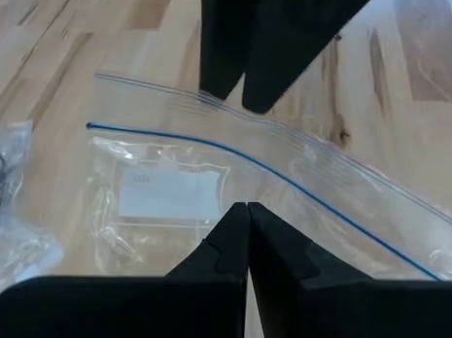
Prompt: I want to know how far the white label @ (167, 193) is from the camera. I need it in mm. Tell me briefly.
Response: Measured from the camera, the white label @ (167, 193) is 215 mm away.

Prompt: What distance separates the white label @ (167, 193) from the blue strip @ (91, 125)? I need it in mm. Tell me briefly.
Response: The estimated distance from the blue strip @ (91, 125) to the white label @ (167, 193) is 96 mm.

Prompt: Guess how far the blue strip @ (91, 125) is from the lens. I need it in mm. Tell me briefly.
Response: Measured from the camera, the blue strip @ (91, 125) is 257 mm away.

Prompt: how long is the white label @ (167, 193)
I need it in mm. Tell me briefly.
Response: The overall length of the white label @ (167, 193) works out to 68 mm.

